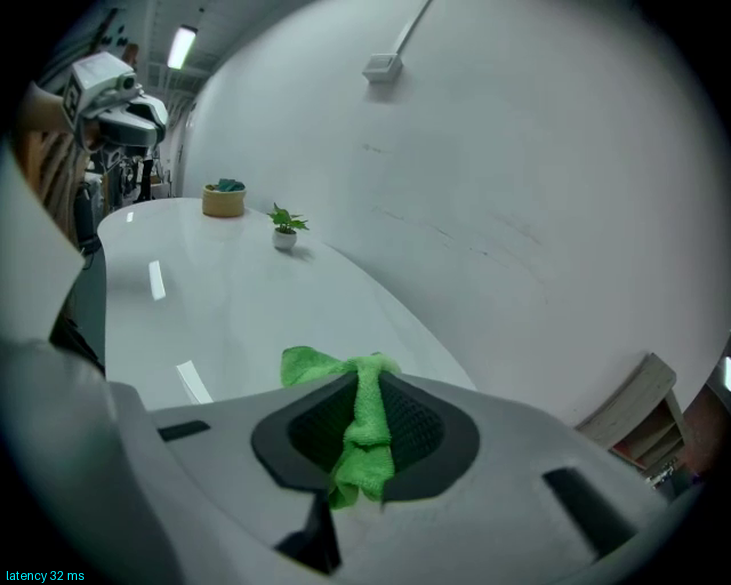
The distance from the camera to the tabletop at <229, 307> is 20 cm.
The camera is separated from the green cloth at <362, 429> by 8 cm.
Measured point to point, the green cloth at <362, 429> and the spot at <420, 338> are 25 cm apart.
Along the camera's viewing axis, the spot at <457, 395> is 6 cm out.
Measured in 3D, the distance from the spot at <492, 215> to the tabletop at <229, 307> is 51 cm.
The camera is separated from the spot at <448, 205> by 35 cm.
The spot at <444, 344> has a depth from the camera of 43 cm.
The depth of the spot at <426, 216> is 38 cm.
